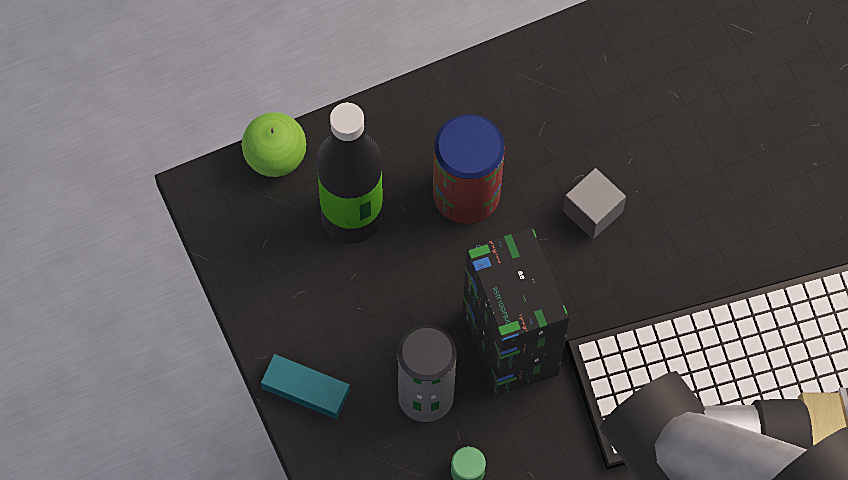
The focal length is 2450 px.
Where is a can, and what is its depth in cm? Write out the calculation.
Location: (426, 373)
Edge pixels: (398, 373), (454, 373)
Size in the image = 454 − 398 = 56 px
Real size ≈ 5.1 cm
Distance = focal length × real size / size in the image = 2450 × 5.1 / 56 = 223.1 cm
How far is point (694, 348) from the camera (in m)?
2.33
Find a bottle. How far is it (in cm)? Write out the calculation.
Location: (350, 178)
Edge pixels: (318, 174), (381, 172)
Size in the image = √((381 − 318)² + (174 − 172)²) = 63 px
Real size ≈ 5.8 cm
Distance = focal length × real size / size in the image = 2450 × 5.8 / 63 = 225.6 cm
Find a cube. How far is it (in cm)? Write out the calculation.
Location: (594, 203)
Edge pixels: (575, 222), (612, 184)
Size in the image = √((612 − 575)² + (222 − 184)²) = 53 px
Real size ≈ 5.2 cm
Distance = focal length × real size / size in the image = 2450 × 5.2 / 53 = 240.4 cm
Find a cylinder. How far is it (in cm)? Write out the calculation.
Location: (468, 464)
Edge pixels: (452, 463), (484, 463)
Size in the image = 484 − 452 = 32 px
Real size ≈ 3.0 cm
Distance = focal length × real size / size in the image = 2450 × 3.0 / 32 = 229.7 cm
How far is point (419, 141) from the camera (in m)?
2.42
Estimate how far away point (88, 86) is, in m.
3.11
